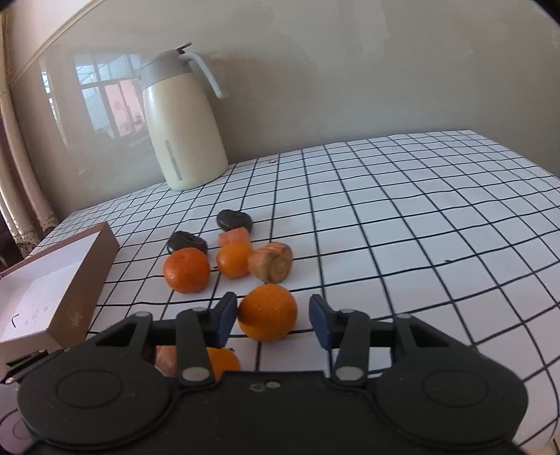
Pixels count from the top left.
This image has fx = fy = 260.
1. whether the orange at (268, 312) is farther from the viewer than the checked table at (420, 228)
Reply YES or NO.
NO
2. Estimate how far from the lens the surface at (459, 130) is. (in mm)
458 millimetres
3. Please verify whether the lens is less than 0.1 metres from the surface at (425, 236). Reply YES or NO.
NO
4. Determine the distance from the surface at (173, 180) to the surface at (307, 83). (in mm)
331 millimetres
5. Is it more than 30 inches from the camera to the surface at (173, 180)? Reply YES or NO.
NO
